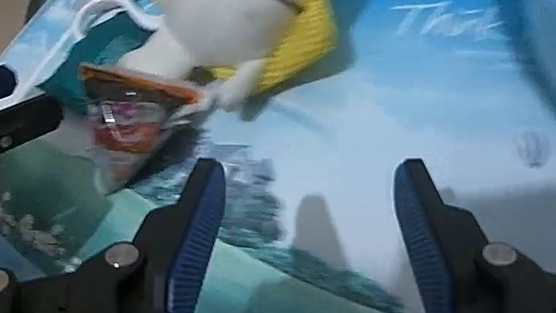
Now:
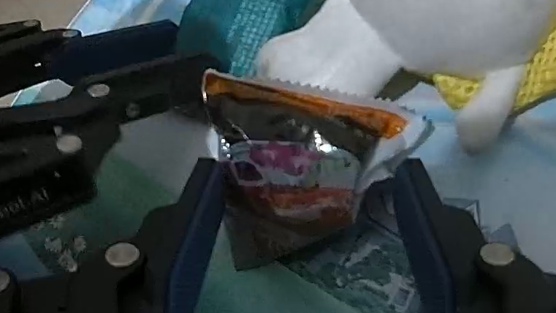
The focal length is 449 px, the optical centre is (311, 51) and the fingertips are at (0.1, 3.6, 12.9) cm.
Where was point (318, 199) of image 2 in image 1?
[139, 129]
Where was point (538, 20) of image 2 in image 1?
[261, 28]
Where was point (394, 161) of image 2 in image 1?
[192, 116]
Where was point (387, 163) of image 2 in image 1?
[187, 116]
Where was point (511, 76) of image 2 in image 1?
[253, 65]
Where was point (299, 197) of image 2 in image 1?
[129, 131]
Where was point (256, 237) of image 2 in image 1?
[112, 166]
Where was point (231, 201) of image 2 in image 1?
[95, 141]
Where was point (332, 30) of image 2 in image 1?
[158, 44]
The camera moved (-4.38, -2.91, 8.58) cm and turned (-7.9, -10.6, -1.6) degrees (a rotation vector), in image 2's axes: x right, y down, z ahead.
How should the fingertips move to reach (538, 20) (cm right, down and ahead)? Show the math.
In image 1: (261, 28)
Lens distortion: too large to triangulate
Depth ~ 11.4 cm
Right of the camera ~ 6.4 cm
Down from the camera ~ -0.9 cm
Offset = (right, down, depth) - fingertips = (6.4, -0.9, 11.4) - (0.1, 3.6, 12.9) = (6.3, -4.5, -1.5) cm
Between the fingers? no
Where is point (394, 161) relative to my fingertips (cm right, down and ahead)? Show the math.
In image 1: (192, 116)
Lens distortion: too large to triangulate
Depth ~ 12.6 cm
Right of the camera = (x - centre x) * depth / focal length = (394 - 311) * 12.6 / 449 = 2.3 cm
Down from the camera = (y - centre y) * depth / focal length = (161 - 51) * 12.6 / 449 = 3.1 cm
Offset = (right, down, depth) - fingertips = (2.3, 3.1, 12.6) - (0.1, 3.6, 12.9) = (2.2, -0.5, -0.3) cm
Between the fingers? maybe
